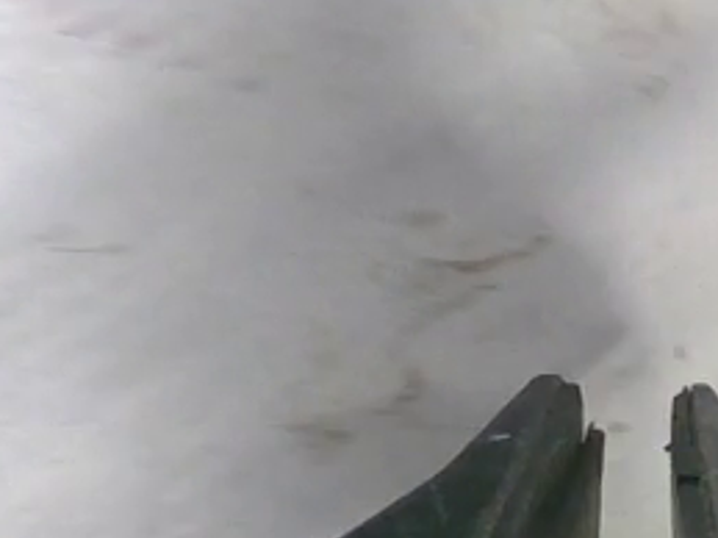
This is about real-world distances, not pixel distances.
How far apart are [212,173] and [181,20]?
0.02m

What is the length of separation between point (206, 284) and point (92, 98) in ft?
0.08

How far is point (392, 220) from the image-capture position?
0.16 metres

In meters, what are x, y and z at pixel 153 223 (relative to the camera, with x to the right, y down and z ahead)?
(-0.023, -0.005, 0.153)

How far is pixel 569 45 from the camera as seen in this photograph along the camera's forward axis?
152 millimetres

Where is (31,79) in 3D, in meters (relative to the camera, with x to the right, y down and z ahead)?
(-0.035, -0.021, 0.147)

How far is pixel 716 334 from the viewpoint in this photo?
167 millimetres

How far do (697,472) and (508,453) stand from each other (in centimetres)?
1.8

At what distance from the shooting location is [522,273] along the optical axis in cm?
16.1

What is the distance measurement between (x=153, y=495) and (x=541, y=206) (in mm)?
62

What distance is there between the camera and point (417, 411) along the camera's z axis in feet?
0.54

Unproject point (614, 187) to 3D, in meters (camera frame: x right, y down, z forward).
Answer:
(0.034, -0.011, 0.158)

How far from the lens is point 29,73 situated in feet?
0.48

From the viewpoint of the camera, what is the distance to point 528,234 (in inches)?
6.26

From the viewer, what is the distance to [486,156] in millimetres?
155

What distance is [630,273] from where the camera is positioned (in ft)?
0.53
